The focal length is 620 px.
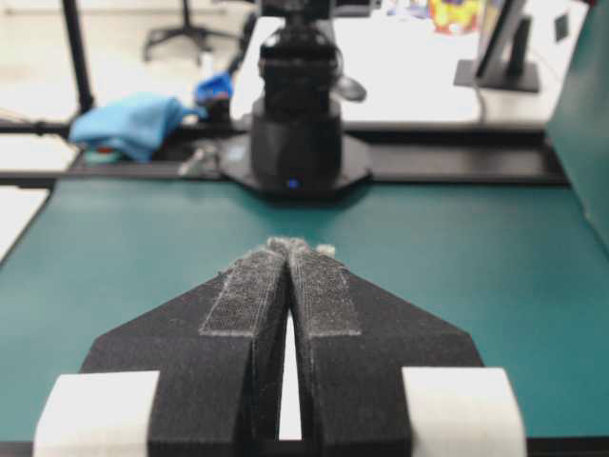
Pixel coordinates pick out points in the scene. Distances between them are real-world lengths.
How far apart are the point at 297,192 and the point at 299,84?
131mm

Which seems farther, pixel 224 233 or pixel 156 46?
pixel 156 46

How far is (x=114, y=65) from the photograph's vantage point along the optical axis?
333.0 cm

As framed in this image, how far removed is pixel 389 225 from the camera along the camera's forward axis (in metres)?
0.741

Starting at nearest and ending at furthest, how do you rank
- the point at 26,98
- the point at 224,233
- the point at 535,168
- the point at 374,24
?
1. the point at 224,233
2. the point at 535,168
3. the point at 374,24
4. the point at 26,98

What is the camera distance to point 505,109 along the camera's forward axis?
3.475 feet

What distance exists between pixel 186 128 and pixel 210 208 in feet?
0.763

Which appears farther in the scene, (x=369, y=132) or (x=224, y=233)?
(x=369, y=132)

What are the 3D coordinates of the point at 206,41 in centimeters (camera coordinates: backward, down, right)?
(-363.0, -115.1, -55.0)

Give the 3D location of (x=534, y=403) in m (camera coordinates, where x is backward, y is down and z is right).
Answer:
(-0.504, 0.135, 0.191)

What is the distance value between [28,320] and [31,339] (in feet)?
0.093

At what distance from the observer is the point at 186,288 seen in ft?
2.046

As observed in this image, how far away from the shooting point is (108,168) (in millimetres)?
838

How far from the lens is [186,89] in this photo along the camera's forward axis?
3.027 m

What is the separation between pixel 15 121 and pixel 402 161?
0.624 meters

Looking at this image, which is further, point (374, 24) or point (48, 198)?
point (374, 24)

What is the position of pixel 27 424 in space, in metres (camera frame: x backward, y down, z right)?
(-0.474, 0.143, -0.210)

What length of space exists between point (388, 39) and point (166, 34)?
244.5 centimetres

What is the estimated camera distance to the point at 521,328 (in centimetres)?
58.3

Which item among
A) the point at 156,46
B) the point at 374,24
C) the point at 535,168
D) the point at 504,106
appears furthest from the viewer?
the point at 156,46

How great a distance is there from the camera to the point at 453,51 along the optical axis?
1.369 meters

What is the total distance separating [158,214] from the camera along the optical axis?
746 millimetres

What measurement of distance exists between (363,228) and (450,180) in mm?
177
